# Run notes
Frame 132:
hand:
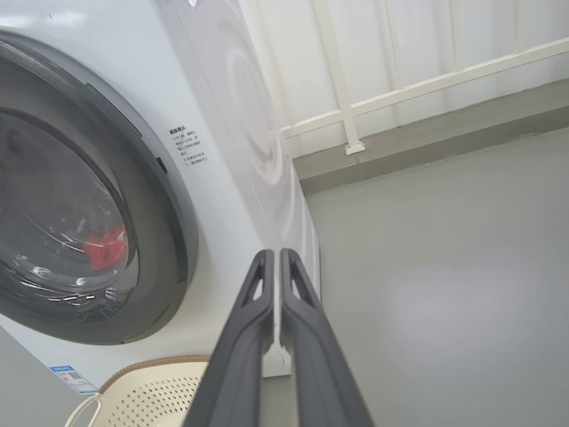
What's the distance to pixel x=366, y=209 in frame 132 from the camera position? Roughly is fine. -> Close to 110 centimeters.
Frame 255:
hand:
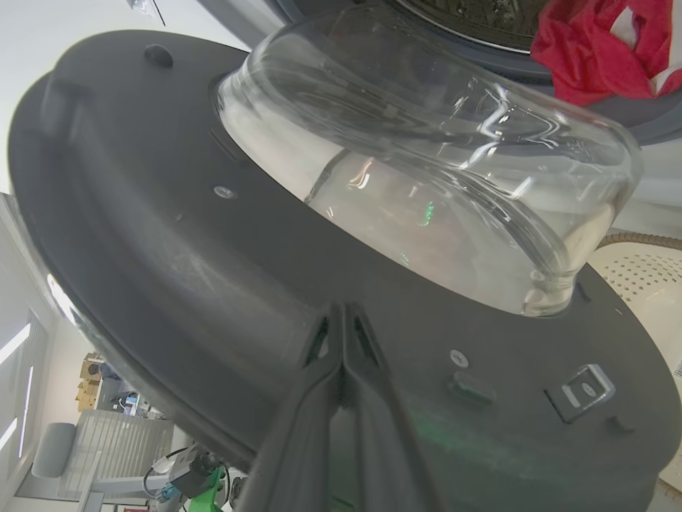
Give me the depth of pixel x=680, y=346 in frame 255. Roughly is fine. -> Looks like 44 centimeters.
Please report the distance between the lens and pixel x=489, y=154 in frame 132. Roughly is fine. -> Somewhere near 113 centimeters.
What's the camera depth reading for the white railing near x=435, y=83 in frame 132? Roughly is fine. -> Estimated at 124 centimeters.
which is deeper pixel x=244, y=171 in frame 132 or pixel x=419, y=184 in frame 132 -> Looks like pixel x=419, y=184 in frame 132.
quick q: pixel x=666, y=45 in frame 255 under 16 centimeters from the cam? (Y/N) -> N.
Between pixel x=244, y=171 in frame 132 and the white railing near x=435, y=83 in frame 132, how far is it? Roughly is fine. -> That's roughly 110 centimeters.
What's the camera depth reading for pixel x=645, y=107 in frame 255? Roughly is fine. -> I'd say 31 centimeters.
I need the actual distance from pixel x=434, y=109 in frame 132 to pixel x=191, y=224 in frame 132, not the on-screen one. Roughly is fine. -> Roughly 132 centimeters in a straight line.
